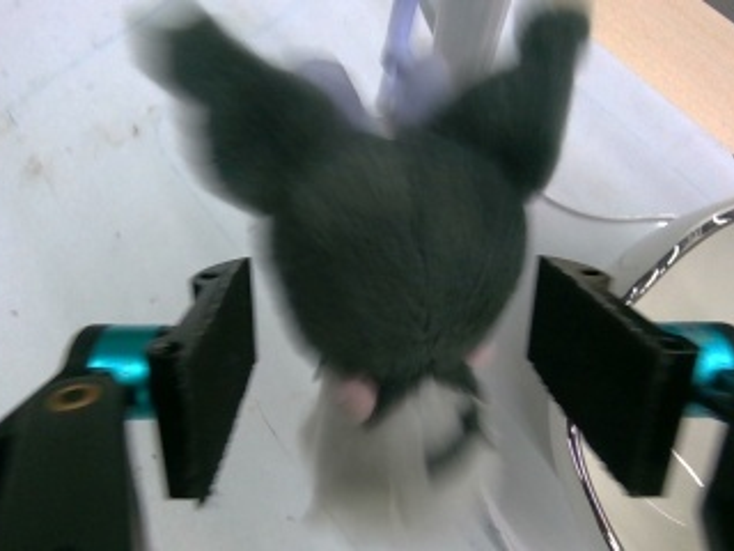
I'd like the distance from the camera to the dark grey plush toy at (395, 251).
about 9.3 cm
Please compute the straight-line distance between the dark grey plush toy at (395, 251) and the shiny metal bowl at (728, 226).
about 9.9 cm
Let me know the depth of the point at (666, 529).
about 17.9 cm
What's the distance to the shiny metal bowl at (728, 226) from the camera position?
about 13.5 cm
